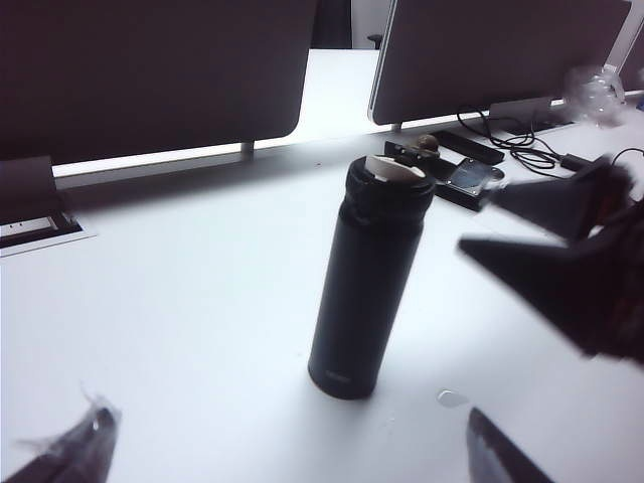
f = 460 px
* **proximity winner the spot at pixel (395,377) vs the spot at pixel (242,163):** the spot at pixel (395,377)
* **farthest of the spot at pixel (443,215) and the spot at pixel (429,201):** the spot at pixel (443,215)
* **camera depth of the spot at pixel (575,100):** 140.8 cm
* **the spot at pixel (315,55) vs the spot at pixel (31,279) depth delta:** 114.5 cm
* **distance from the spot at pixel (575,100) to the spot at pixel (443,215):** 97.8 cm
